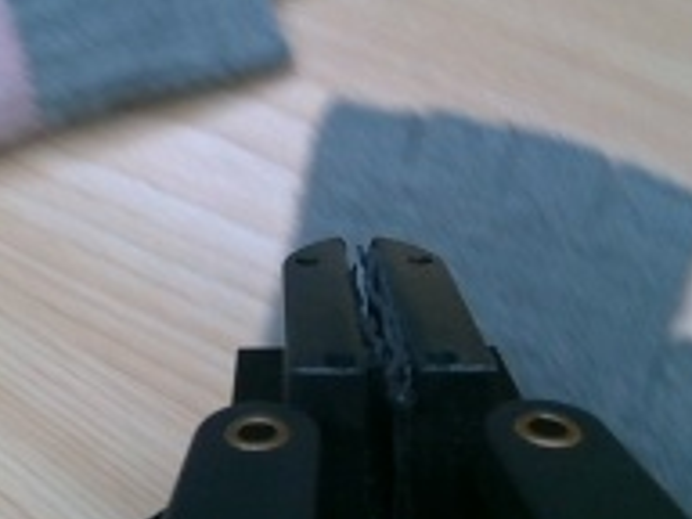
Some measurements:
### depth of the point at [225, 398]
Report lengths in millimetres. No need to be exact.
~167 mm

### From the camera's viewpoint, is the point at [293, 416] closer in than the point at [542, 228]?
yep

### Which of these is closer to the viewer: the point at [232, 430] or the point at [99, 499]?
the point at [232, 430]

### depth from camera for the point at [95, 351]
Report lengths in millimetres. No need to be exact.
~170 mm

